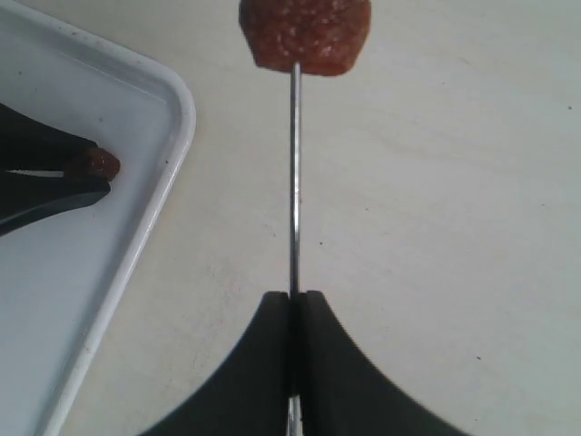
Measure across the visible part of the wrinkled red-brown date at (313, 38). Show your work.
True size ~ 2.7 cm
Endpoints: (247, 38), (365, 38)
Size in pixels = 365 - 247 = 118 px
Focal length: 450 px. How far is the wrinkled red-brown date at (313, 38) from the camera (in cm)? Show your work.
Distance = focal length * true size / size in pixels = 450 * 2.7 / 118 = 10.3 cm
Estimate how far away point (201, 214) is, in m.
0.218
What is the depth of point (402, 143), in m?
0.191
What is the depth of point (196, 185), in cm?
22.0
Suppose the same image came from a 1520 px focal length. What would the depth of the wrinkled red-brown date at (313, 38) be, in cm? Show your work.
Distance = focal length * true size / size in pixels = 1520 * 2.7 / 118 = 34.8 cm
